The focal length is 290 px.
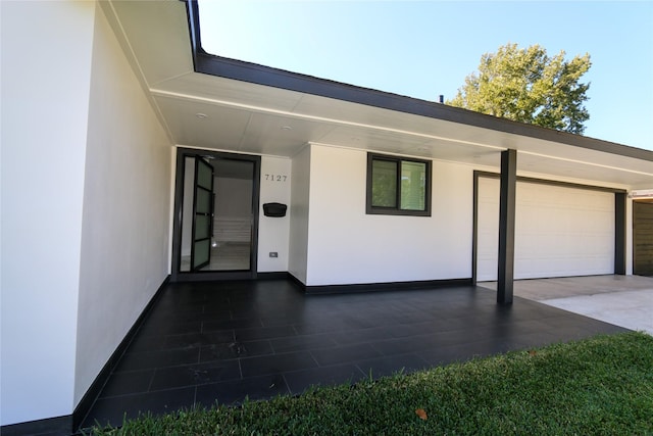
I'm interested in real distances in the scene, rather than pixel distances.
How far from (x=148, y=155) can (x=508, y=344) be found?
169 inches

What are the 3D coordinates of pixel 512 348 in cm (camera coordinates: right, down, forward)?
(178, 125, 280)

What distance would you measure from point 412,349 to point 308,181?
9.71 ft

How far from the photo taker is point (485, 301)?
4566 mm

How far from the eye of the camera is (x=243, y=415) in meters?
1.71

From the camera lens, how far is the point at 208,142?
4.85 metres

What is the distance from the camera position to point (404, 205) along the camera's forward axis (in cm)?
541

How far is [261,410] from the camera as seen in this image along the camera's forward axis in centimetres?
175

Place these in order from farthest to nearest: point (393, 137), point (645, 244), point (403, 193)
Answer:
point (645, 244) > point (403, 193) > point (393, 137)

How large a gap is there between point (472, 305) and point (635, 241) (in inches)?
286

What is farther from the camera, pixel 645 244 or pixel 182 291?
pixel 645 244

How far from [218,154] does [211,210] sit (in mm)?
1857

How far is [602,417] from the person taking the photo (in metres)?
1.78

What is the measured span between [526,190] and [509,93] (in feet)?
34.6

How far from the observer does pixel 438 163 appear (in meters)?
5.58

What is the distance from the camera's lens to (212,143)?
491cm

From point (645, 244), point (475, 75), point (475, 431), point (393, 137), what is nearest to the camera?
point (475, 431)

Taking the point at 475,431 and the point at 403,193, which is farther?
the point at 403,193

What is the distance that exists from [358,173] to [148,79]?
10.7ft

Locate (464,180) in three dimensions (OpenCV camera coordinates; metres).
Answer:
(2.74, -0.75, 5.81)

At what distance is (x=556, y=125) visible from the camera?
46.1ft

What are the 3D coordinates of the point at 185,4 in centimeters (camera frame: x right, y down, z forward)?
(-81, -123, 169)

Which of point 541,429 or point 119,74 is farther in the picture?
point 119,74
